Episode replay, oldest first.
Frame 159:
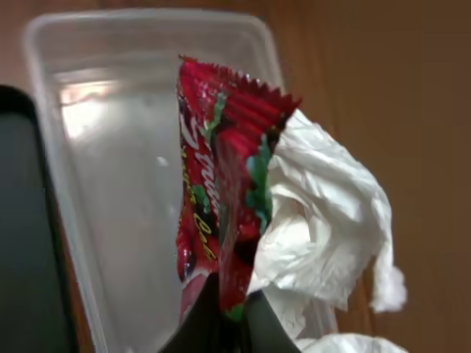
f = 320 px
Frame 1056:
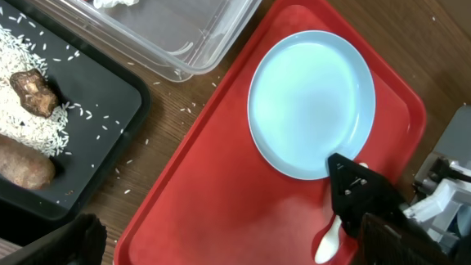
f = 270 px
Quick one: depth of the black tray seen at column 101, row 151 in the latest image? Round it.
Roughly 11 in.
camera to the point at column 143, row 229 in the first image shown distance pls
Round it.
That's 12 in.
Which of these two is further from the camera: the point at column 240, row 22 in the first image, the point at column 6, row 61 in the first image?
The more distant is the point at column 240, row 22 in the first image.
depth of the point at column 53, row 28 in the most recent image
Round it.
I'd estimate 10 in.
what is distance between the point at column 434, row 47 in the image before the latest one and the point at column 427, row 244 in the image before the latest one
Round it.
~8 in
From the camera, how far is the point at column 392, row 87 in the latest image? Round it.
Looks like 15 in.
